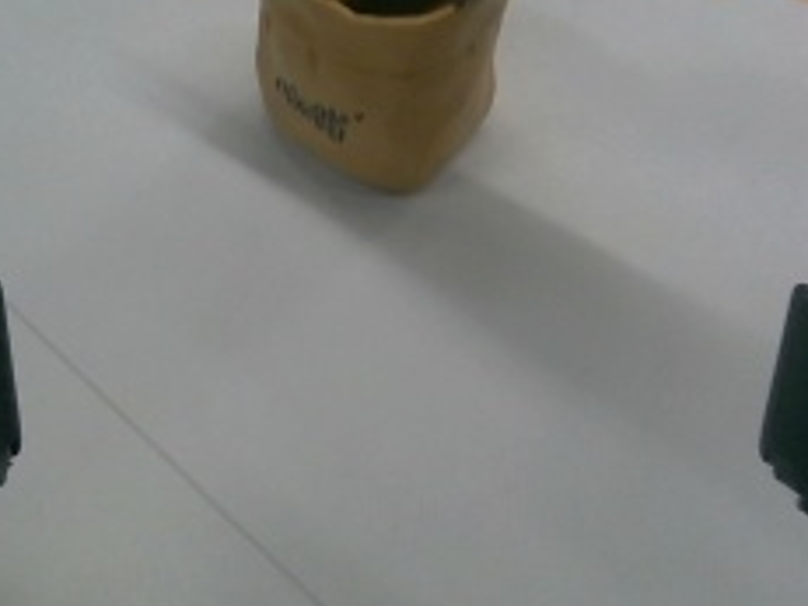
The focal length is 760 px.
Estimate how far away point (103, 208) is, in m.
0.28
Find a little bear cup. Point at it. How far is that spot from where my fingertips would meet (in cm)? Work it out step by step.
Where the fingertips would meet: pixel (377, 313), depth ≈ 11.2 cm
Little bear cup: pixel (376, 82), depth ≈ 22.7 cm
Ahead = object depth - fingertip depth = 22.7 - 11.2 = 11.5 cm
Right of the fingertips ≈ 0.9 cm
Down from the fingertips ≈ -6.2 cm
Total distance = √(ahead² + right² + down²) = √(11.5² + 0.9² + (-6.2)²) = 13.1 cm
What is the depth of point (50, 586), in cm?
20.9
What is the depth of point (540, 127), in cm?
28.4
